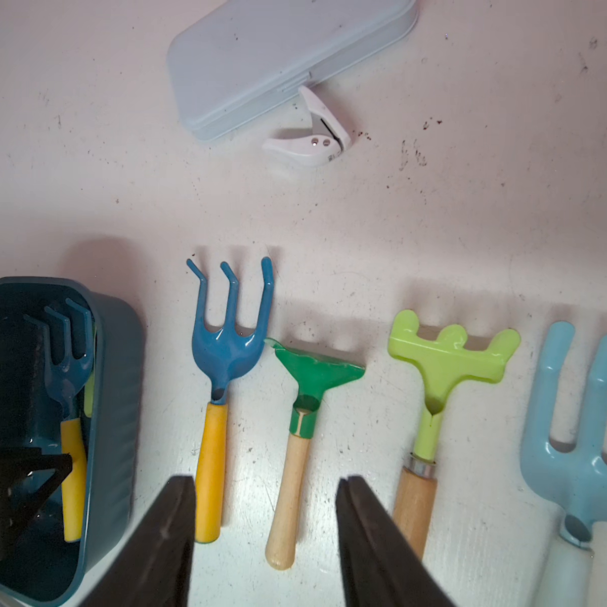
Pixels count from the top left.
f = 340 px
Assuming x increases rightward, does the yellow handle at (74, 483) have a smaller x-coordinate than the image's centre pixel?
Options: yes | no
yes
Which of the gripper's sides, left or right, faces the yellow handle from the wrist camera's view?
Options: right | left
left
